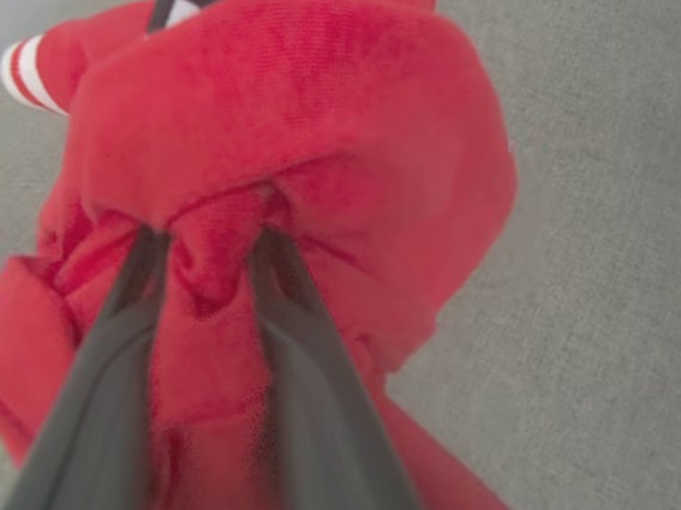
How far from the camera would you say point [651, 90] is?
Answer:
Maybe 31.3 centimeters.
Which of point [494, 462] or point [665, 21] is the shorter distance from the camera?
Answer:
It looks like point [494, 462] is nearer.
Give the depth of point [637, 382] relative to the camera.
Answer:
26.4 centimeters or so.
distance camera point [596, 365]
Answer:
I'd estimate 26.4 centimeters.
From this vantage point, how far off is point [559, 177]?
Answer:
The depth is 29.1 centimeters.
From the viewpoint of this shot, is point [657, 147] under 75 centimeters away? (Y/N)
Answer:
Y
